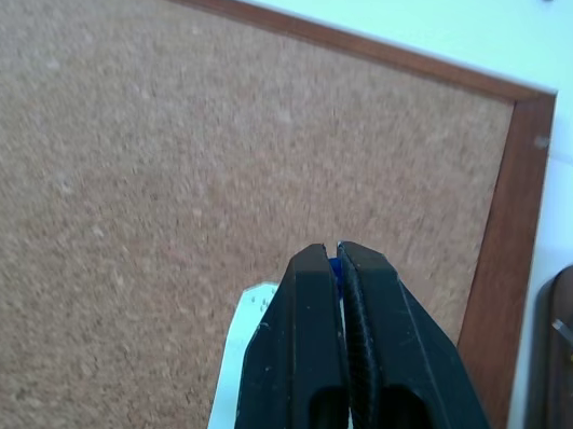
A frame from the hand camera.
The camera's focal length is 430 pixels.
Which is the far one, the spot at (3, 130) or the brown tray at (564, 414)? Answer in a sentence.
I'd go with the spot at (3, 130).
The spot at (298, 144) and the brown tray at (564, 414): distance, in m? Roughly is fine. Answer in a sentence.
I get 0.13 m.
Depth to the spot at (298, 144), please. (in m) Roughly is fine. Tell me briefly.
Close to 0.18 m.
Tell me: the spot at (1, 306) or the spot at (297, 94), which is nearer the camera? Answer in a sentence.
The spot at (1, 306) is closest.
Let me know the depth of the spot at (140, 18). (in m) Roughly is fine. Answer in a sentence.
I'd estimate 0.24 m.
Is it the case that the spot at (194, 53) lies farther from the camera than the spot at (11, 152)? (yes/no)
yes
